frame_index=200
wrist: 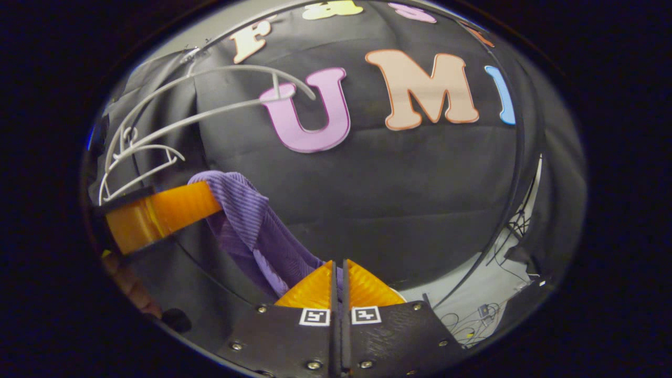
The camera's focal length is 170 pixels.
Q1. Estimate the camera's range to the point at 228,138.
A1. 50.1 centimetres

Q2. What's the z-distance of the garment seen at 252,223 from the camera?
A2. 12.9 centimetres

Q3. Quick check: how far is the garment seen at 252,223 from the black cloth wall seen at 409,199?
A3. 53.0 centimetres

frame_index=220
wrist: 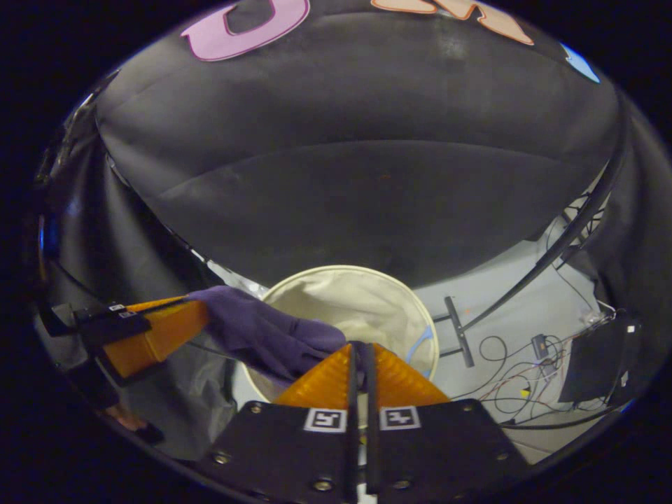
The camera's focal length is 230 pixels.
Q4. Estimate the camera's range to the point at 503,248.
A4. 66.1 centimetres

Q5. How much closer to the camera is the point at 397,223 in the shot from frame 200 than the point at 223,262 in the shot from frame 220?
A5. 12.9 centimetres

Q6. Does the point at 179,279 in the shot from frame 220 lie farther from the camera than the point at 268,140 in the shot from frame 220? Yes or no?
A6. yes

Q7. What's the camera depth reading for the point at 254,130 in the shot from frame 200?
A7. 48.4 centimetres

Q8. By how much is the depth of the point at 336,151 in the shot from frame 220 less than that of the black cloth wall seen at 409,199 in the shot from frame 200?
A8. 13.5 centimetres

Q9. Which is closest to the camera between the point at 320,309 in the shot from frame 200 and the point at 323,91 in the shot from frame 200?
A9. the point at 320,309 in the shot from frame 200

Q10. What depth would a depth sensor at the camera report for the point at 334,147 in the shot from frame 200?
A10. 50.0 centimetres

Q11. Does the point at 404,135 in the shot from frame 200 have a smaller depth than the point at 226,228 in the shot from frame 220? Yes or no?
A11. yes

